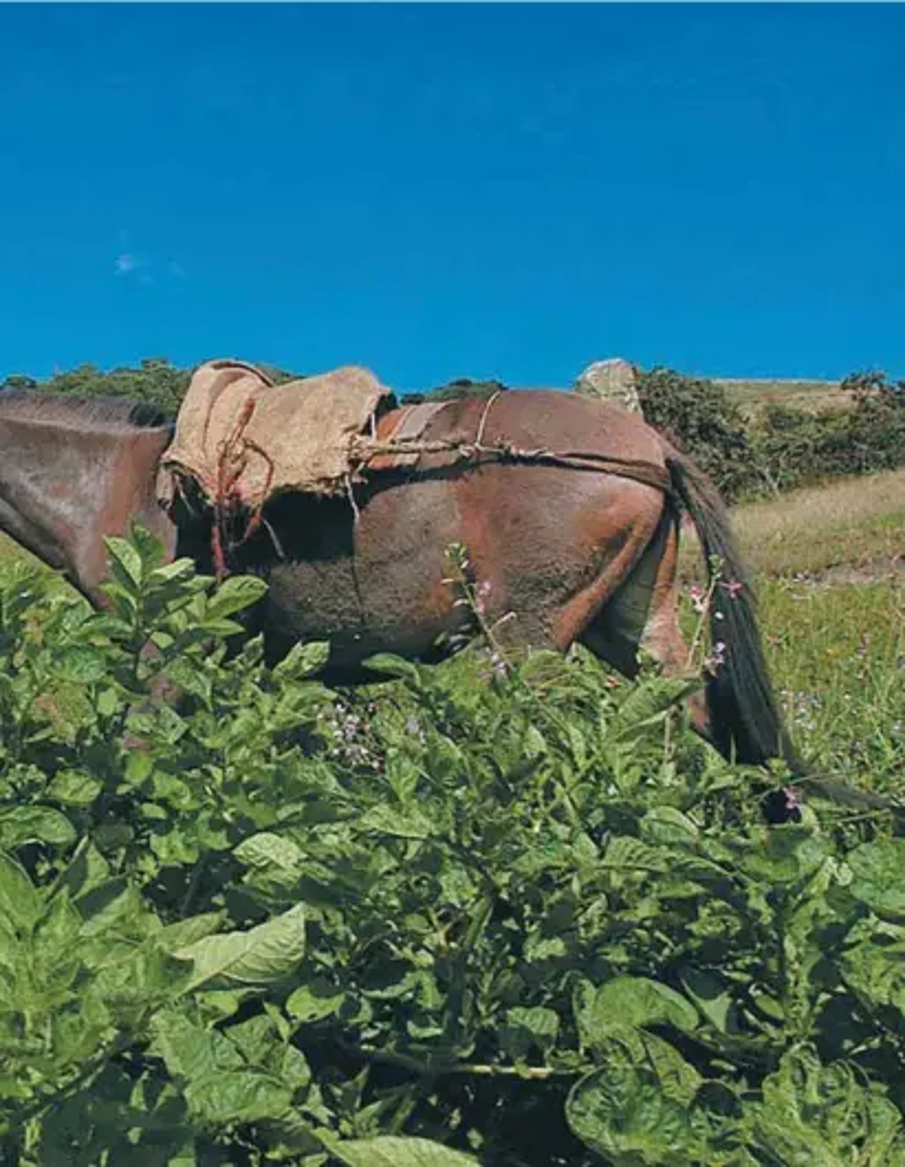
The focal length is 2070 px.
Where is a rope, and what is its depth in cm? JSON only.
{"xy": [527, 456], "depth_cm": 482.1}
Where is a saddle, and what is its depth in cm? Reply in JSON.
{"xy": [269, 432], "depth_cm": 495.6}
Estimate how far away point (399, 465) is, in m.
4.847
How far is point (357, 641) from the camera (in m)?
5.060
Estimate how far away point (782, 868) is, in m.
2.534
